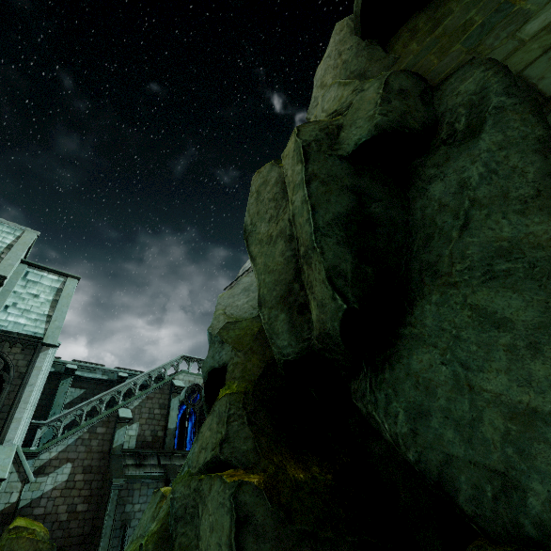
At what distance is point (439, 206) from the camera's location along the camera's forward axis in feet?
15.1

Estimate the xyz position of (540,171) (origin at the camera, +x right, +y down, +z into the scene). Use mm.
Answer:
(3413, -1335, 3942)

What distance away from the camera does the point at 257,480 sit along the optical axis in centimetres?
441

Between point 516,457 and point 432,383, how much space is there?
0.98 metres

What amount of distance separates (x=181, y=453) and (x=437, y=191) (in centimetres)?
2121

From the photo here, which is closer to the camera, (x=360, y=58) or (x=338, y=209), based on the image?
(x=338, y=209)

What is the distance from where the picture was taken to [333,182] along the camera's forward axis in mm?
5329

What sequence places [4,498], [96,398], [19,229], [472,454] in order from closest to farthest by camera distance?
[472,454], [4,498], [96,398], [19,229]

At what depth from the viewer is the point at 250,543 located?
3936 millimetres

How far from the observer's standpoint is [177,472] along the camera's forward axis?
17.7 meters

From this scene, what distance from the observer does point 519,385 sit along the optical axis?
313 cm

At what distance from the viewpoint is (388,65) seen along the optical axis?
7.32 metres

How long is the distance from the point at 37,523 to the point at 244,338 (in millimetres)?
14093

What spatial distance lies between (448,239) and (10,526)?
18289 mm

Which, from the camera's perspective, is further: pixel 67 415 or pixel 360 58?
pixel 67 415

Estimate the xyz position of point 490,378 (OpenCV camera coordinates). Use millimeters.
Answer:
(2363, 1136, 3305)

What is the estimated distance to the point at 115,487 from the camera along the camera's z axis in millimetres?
15194

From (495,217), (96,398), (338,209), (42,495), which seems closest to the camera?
(495,217)

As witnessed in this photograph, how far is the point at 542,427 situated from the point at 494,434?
41 centimetres

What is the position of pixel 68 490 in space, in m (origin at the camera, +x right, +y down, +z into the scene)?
(-10.72, 11.12, 15.21)

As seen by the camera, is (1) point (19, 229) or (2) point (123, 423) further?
(1) point (19, 229)

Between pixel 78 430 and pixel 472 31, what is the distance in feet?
73.9

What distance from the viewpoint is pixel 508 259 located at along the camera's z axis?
3.73 metres
